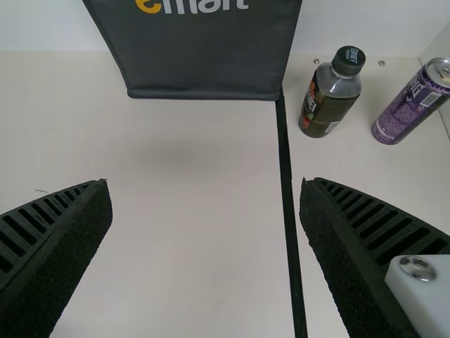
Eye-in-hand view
Estimate the bottle seen at (330, 95)'s real width, not how big it looks in the image.
A: 7.2 centimeters
B: 21.5 centimeters
C: 12.5 centimeters
D: 37.0 centimeters
Answer:
A
Based on this photo, what's the distance between the purple can seen at (410, 102) and the black strip seen at (288, 204)?
A: 13.3 centimeters
B: 24.3 centimeters
C: 44.6 centimeters
Answer:
B
